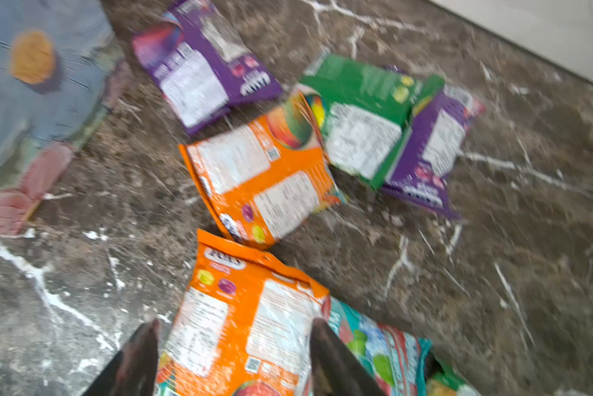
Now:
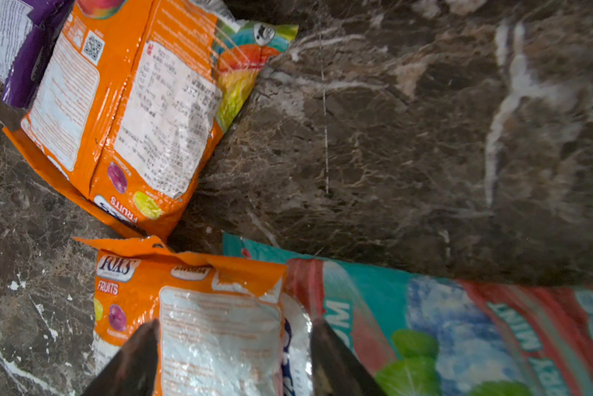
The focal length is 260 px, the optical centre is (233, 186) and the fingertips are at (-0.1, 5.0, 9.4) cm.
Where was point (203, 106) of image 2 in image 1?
[311, 208]
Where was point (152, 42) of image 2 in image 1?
[304, 173]
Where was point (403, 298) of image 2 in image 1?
[358, 319]
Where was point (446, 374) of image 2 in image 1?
[368, 348]
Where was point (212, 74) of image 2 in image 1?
[320, 199]
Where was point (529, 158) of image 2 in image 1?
[399, 284]
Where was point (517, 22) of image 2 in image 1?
[407, 237]
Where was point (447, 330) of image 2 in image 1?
[370, 333]
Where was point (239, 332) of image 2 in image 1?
[304, 311]
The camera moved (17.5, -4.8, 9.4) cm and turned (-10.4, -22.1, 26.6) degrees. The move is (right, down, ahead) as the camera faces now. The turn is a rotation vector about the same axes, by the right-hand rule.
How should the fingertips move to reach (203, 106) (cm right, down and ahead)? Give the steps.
In image 1: (311, 208)
Lens distortion: small
Corrected for the turn = (311, 208) rotated by (10.4, 22.1, -26.6) degrees = (430, 88)
Parallax in x = 430 − 203 = 227 px
Pixels from centre = 430 − 233 = 197 px
Depth = (focal length × move right − pixels from centre × move ahead) ÷ parallax = (260 × 17.5 − 197 × 9.4) ÷ 227 = (4550 − 1851.8) ÷ 227 = 2698.2 ÷ 227 = 11.9 cm
Right of the camera ≈ -1.4 cm
Down from the camera ≈ -3.5 cm
Offset = (right, down, depth) − fingertips = (-1.4, -3.5, 11.9) − (-0.1, 5.0, 9.4) = (-1.3, -8.5, 2.5) cm
If I closed now, would that point be between the fingertips? no
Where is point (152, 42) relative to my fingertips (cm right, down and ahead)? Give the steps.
In image 1: (304, 173)
Lens distortion: small
Corrected for the turn = (304, 173) rotated by (10.4, 22.1, -26.6) degrees = (403, 53)
Parallax in x = 403 − 152 = 251 px
Pixels from centre = 403 − 233 = 170 px
Depth = (focal length × move right − pixels from centre × move ahead) ÷ parallax = (260 × 17.5 − 170 × 9.4) ÷ 251 = (4550 − 1598) ÷ 251 = 2952 ÷ 251 = 11.8 cm
Right of the camera ≈ -3.7 cm
Down from the camera ≈ -6.2 cm
Offset = (right, down, depth) − fingertips = (-3.7, -6.2, 11.8) − (-0.1, 5.0, 9.4) = (-3.6, -11.2, 2.4) cm
If I closed now, would that point be between the fingertips? no
